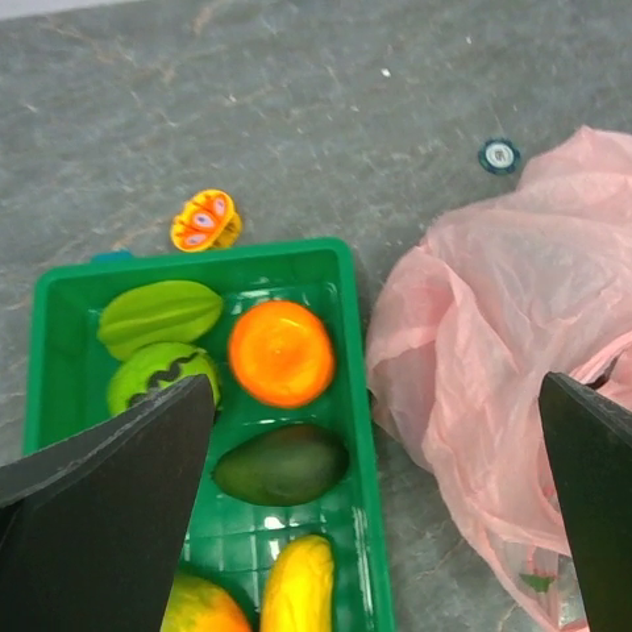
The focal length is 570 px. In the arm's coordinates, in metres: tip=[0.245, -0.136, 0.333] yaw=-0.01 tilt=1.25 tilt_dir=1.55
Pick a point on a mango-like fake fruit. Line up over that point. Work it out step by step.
Mango-like fake fruit: pixel (302, 576)
Spot straight below the gripper: (372, 482)
Gap right in the picture ≈ -0.048 m
Gap up in the picture ≈ -0.059 m
Picture right, in the arm's axes = (cos(yaw), sin(yaw)) = (cos(-0.01), sin(-0.01)) = (1.000, -0.010)
Picture up, in the arm's axes = (-sin(yaw), cos(yaw)) = (0.010, 1.000)
Move = gap right × picture right + gap up × picture up = -0.048 × (1.000, -0.010) + (-0.059) × (0.010, 1.000) = (-0.049, -0.059) m
Goal = tip + move = (0.245, -0.136) + (-0.049, -0.059) = (0.196, -0.195) m
Length of the move = √((-0.049)² + (-0.059)²) = 0.077 m
Lined up to begin with (within 0.02 m)? 0.077 ≥ 0.02, so no
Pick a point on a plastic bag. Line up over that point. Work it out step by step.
Plastic bag: pixel (619, 269)
Spot straight below the gripper: (372, 482)
Gap right in the picture ≈ 0.157 m
Gap up in the picture ≈ 0.124 m
Picture right, in the arm's axes = (cos(yaw), sin(yaw)) = (cos(-0.01), sin(-0.01)) = (1.000, -0.010)
Picture up, in the arm's axes = (-sin(yaw), cos(yaw)) = (0.010, 1.000)
Move = gap right × picture right + gap up × picture up = 0.157 × (1.000, -0.010) + 0.124 × (0.010, 1.000) = (0.158, 0.122) m
Goal = tip + move = (0.245, -0.136) + (0.158, 0.122) = (0.403, -0.014) m
Length of the move = √(0.158² + 0.122²) = 0.200 m
Lined up to begin with (within 0.02 m)? 0.200 ≥ 0.02, so no
